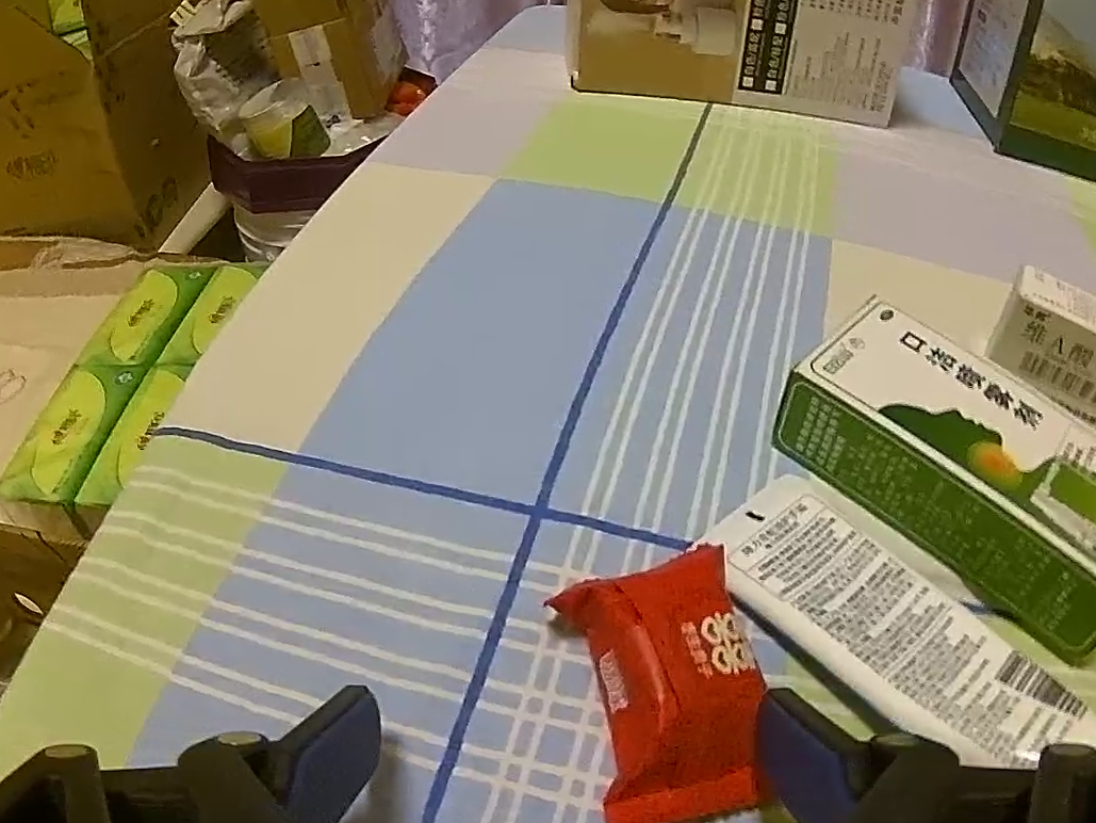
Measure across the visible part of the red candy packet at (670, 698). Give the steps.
Real span ~ 5.6 cm
Edge pixels: (636, 573), (703, 817)
Span in pixels = sqrt((703 - 636)**2 + (817 - 573)**2) = 253 px
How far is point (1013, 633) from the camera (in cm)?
19.5
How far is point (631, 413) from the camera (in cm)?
24.0
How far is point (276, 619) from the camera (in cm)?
19.1
